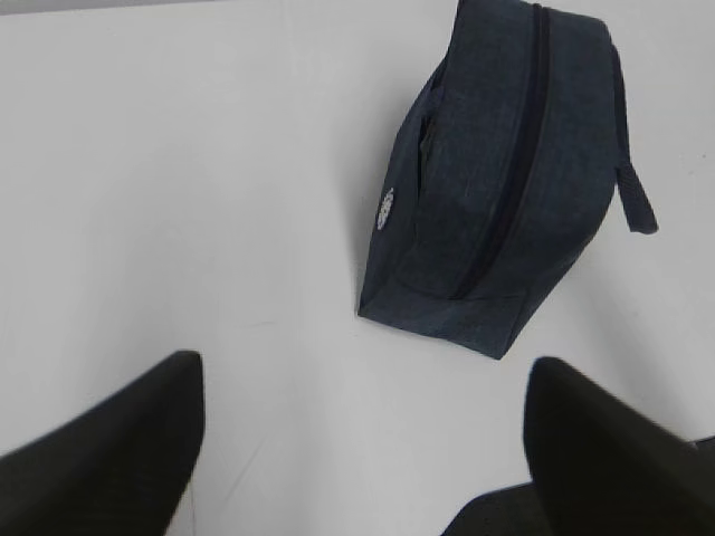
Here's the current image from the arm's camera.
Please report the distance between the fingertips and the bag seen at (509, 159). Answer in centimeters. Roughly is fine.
The bag seen at (509, 159) is located 23 centimeters from the end effector's fingertips.

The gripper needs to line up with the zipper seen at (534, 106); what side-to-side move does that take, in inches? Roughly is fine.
Seen from the wrist camera, the zipper seen at (534, 106) is offset from the fingertips by 4 inches right.

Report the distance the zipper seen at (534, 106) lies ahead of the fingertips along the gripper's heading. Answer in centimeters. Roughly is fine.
Along the gripper's pointing direction, the zipper seen at (534, 106) lies ahead of the fingertips by 23 centimeters.

